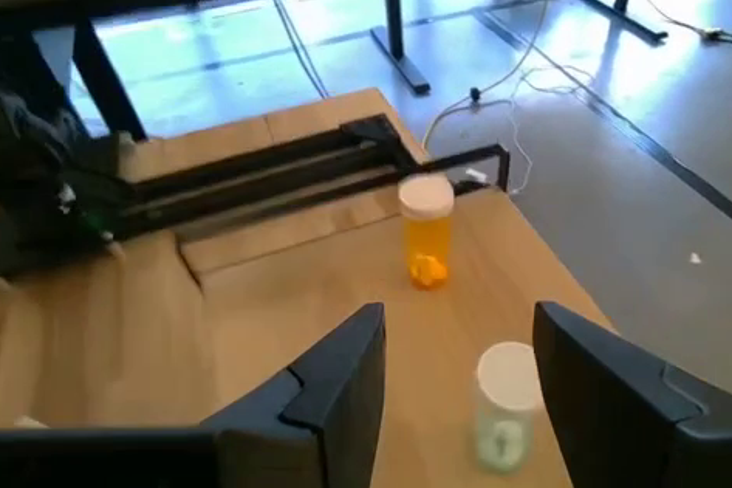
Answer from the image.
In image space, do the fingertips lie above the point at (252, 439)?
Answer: Yes.
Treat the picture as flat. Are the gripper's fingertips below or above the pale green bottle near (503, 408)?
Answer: The gripper's fingertips appear above the pale green bottle near (503, 408) in the picture.
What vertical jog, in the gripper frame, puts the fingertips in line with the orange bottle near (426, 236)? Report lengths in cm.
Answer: The TCP, moving up or down in the gripper frame to center on the orange bottle near (426, 236), needs to go 3.3 cm down.
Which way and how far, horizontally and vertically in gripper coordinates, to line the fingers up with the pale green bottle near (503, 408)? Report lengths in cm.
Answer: Move the gripper 1.7 cm right and 5.6 cm down.
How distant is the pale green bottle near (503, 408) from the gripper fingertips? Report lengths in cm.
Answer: Roughly 7.1 cm.
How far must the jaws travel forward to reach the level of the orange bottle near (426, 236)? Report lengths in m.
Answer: 0.141 m more.
